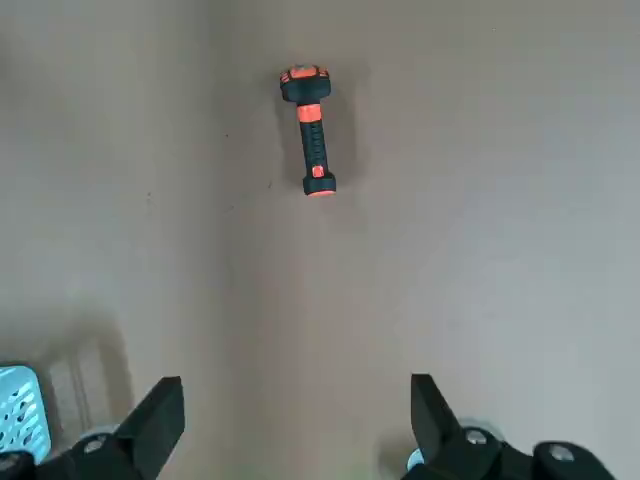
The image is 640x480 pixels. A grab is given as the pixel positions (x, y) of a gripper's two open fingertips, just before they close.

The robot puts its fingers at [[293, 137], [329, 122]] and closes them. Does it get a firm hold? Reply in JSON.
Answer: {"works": true}

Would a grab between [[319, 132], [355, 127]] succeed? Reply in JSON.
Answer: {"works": false, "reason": "finger_hits_object"}

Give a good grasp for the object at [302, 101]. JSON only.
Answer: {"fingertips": [[293, 134], [330, 132]]}

